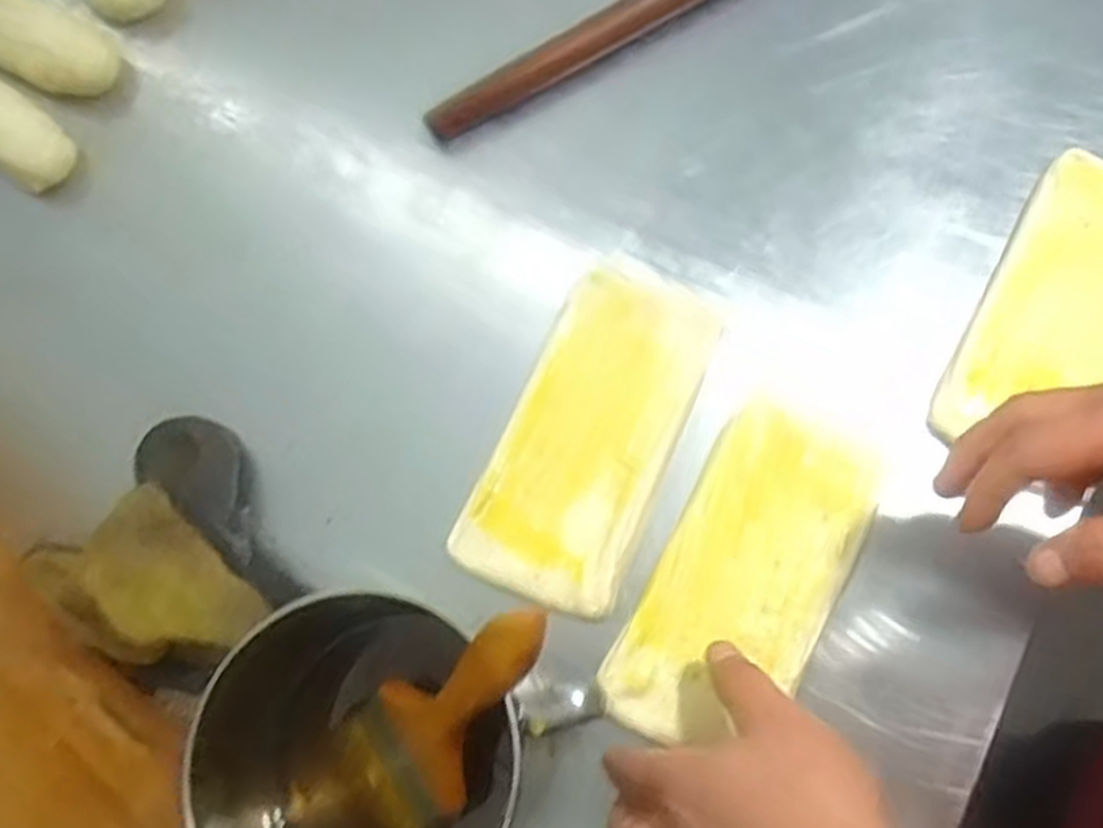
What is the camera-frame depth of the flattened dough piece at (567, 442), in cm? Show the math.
Edges: (661, 279), (519, 595)
Actual size across the line of sight ≈ 18.5 cm
Size in pixels = √((661 - 519)² + (595 - 279)²) = 346 px
Focal length ≈ 990 px
Depth = focal length · actual size / size in pixels = 990 · 18.5 / 346 = 52.9 cm
